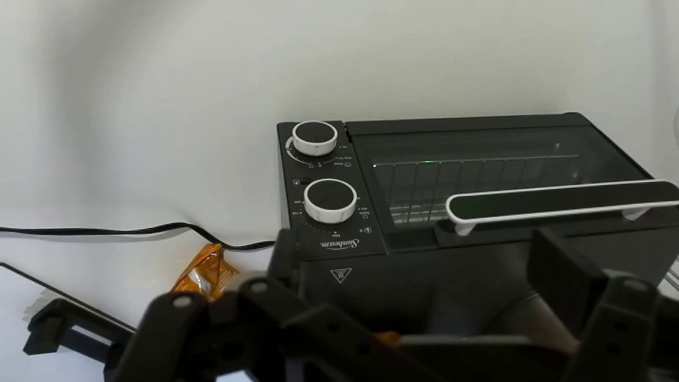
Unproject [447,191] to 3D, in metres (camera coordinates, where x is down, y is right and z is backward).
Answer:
(0.000, 0.113, -0.447)

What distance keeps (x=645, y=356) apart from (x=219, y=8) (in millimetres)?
396

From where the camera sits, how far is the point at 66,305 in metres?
0.520

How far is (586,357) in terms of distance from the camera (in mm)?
82

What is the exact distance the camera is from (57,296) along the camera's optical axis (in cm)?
52.8

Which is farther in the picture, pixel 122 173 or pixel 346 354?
pixel 122 173

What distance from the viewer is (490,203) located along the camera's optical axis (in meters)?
0.319

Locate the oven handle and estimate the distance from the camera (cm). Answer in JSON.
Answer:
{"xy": [566, 203], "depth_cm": 32.9}

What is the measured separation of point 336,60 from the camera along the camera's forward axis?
0.430 meters

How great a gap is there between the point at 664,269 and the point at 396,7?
0.358 meters

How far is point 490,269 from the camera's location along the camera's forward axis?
35.9cm

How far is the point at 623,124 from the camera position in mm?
545

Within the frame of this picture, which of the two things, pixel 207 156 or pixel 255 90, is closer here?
pixel 255 90

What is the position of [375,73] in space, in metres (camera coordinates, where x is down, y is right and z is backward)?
(-0.122, 0.038, -0.444)

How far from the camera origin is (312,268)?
1.024 ft

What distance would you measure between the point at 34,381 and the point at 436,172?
0.622m

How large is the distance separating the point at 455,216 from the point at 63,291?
0.495 metres

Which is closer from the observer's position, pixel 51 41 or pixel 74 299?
pixel 51 41
